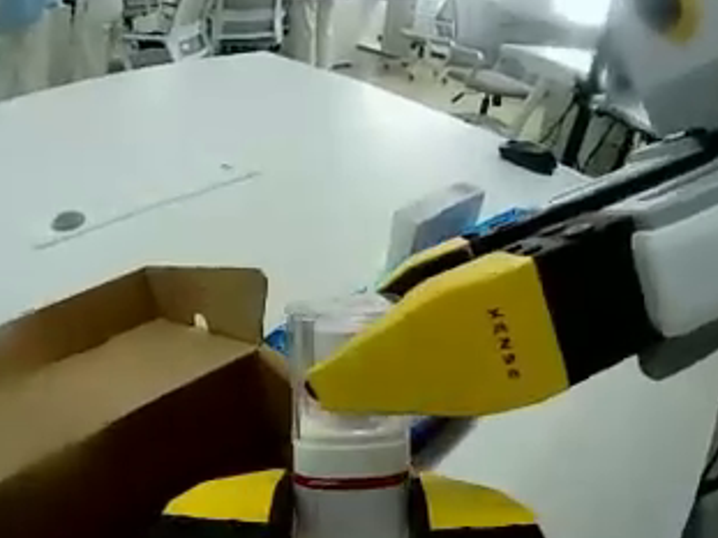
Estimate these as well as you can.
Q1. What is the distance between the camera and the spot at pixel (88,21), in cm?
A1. 201.9

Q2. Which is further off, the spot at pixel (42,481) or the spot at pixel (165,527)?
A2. spot at pixel (42,481)

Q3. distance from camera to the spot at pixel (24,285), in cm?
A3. 36.3

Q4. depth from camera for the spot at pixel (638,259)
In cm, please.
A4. 7.1

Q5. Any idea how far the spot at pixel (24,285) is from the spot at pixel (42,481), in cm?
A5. 27.1

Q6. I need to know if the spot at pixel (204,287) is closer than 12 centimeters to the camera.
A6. nope

